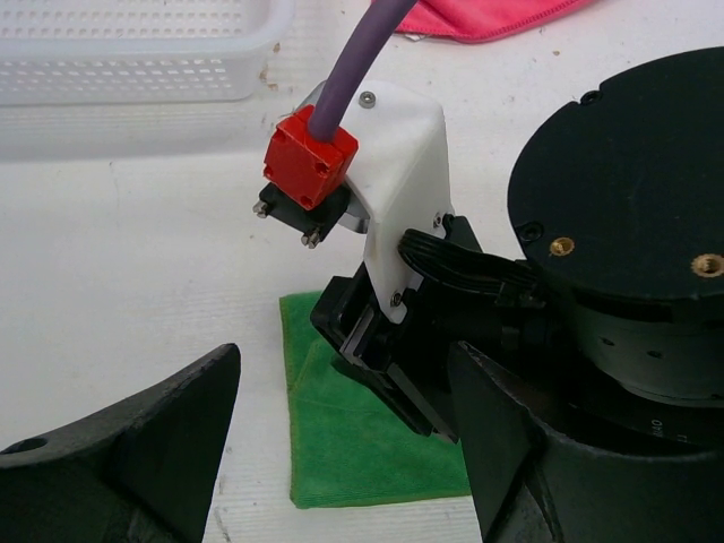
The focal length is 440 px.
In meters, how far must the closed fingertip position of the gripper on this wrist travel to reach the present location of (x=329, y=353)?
0.171

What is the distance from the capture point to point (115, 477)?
0.072 metres

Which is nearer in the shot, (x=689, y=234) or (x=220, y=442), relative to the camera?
(x=689, y=234)

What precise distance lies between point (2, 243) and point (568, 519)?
0.392 m

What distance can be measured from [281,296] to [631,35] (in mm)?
414

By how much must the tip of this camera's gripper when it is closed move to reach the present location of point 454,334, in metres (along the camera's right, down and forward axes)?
(0.039, -0.003, 0.015)

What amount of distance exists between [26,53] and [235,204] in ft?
0.491

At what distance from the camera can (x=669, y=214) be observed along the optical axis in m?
0.074

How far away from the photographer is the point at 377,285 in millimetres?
150

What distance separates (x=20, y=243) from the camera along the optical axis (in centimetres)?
31.7

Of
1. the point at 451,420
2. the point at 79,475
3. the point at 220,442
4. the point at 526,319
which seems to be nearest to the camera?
the point at 79,475

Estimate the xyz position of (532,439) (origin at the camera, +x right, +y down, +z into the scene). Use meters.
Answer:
(0.029, 0.029, 0.078)

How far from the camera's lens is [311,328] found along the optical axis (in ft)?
1.053

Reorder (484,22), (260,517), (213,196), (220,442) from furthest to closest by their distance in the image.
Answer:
(484,22), (213,196), (260,517), (220,442)

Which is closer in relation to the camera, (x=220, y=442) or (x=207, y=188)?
(x=220, y=442)

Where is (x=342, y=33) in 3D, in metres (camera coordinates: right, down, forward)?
(-0.024, -0.213, 0.386)

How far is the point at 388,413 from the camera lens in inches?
12.34

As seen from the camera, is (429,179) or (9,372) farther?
(9,372)

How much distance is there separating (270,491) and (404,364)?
197 mm

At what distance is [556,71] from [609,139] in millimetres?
376

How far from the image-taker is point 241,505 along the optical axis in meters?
0.296

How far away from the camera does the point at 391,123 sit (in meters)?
0.140

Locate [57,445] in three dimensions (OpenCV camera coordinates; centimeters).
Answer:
(-5.1, 2.8, 7.1)

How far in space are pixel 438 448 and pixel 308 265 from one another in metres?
0.164

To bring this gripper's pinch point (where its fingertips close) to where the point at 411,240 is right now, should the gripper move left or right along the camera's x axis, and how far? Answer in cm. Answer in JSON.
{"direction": "right", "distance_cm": 2.2}

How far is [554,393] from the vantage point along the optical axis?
0.140 m

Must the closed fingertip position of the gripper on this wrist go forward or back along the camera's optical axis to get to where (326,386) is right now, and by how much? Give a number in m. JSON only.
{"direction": "forward", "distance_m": 0.164}
